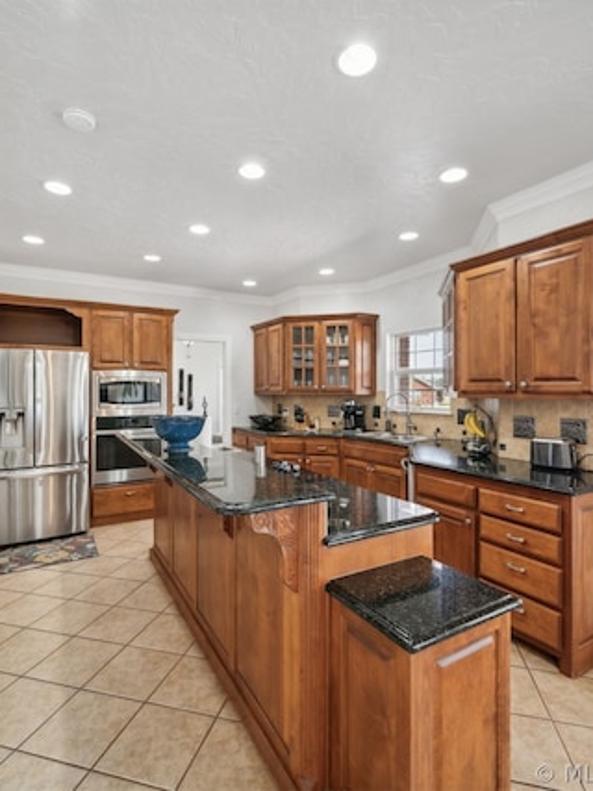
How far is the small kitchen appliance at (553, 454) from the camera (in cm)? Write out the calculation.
Endpoints: (529, 454), (577, 454)
Physical span ≈ 28.2 cm
Apparent span = 577 - 529 = 48 px
Focal length ≈ 450 px
Depth = focal length · physical span / apparent span = 450 · 28.2 / 48 = 264.4 cm
